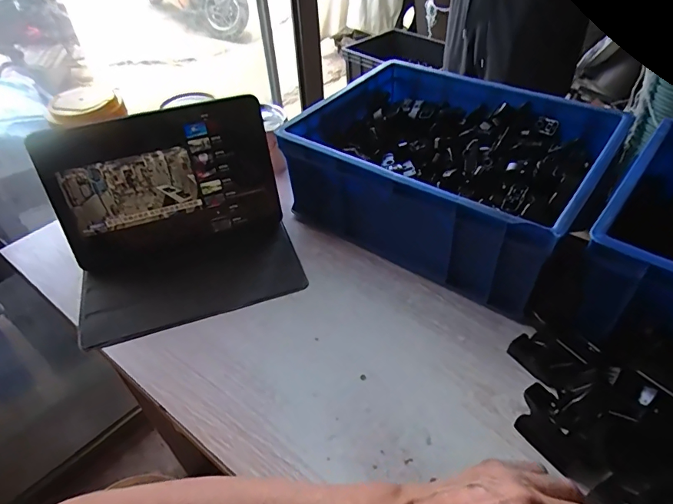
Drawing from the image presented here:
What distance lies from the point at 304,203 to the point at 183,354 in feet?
0.812

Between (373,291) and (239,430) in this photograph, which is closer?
(239,430)

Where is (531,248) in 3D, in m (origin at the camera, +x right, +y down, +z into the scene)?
(0.176, -0.003, 0.404)

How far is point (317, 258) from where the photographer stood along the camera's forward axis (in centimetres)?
55.7

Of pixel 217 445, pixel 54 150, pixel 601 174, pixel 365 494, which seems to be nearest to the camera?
pixel 365 494

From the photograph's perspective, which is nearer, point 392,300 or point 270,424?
point 270,424

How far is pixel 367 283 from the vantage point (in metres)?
0.519

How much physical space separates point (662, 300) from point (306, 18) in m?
0.907

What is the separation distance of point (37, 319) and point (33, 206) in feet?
0.918

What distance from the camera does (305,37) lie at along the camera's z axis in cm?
101.5

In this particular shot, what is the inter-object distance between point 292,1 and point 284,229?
2.106 feet

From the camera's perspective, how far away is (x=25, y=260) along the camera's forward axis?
22.76 inches

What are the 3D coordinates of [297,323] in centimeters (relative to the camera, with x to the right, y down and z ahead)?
(-4.2, 7.8, 48.4)

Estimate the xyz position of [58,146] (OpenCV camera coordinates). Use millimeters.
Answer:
(-313, -119, 504)

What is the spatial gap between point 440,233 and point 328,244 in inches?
6.43

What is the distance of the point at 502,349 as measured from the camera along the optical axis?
45.0 cm

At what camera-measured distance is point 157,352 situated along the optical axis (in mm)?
467

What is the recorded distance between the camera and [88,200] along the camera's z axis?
51.4cm

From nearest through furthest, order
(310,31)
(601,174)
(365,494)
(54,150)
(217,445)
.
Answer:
(365,494) < (217,445) < (601,174) < (54,150) < (310,31)

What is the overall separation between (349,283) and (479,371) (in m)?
0.172

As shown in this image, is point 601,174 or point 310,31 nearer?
point 601,174

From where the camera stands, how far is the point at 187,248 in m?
0.577

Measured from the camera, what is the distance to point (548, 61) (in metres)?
1.156
